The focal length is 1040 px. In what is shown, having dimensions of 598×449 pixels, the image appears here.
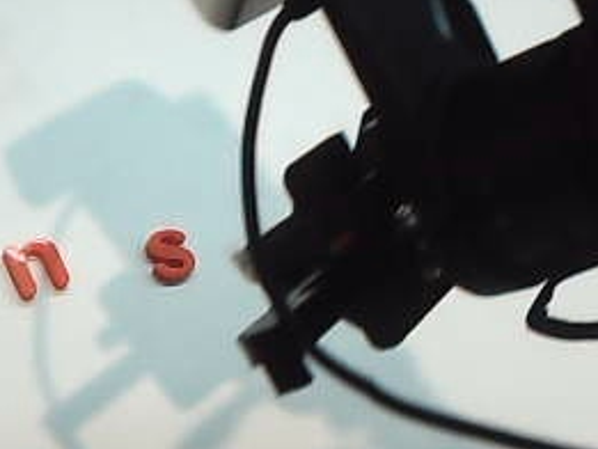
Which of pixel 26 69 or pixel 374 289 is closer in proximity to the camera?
pixel 374 289

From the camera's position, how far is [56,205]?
467mm

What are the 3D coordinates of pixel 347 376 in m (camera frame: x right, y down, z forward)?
(0.023, 0.072, 0.489)

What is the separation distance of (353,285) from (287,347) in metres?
0.027

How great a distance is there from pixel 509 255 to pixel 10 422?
0.799 feet

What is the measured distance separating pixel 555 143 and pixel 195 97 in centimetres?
29.9

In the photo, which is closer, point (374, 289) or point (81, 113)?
point (374, 289)

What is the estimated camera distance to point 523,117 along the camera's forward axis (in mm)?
249

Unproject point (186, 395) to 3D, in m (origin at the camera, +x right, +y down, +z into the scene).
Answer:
(-0.050, 0.075, 0.456)

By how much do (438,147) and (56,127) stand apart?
0.263m

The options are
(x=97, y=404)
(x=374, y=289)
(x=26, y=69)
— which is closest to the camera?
(x=374, y=289)

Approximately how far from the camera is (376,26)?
269 mm

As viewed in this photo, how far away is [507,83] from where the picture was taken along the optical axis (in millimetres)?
255

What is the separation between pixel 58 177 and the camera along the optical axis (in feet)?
1.551

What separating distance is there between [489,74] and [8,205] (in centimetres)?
26.4

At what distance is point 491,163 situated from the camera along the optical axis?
0.256 metres

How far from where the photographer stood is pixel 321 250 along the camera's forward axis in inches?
11.02

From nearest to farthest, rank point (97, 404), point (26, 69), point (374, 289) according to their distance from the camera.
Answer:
1. point (374, 289)
2. point (97, 404)
3. point (26, 69)

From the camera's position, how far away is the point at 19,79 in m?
0.484

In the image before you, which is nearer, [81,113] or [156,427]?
[156,427]

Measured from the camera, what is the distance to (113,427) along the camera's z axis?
1.436 ft

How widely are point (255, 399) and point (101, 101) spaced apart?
0.157 meters

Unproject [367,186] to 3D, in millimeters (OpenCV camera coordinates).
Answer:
(18, -10, 276)
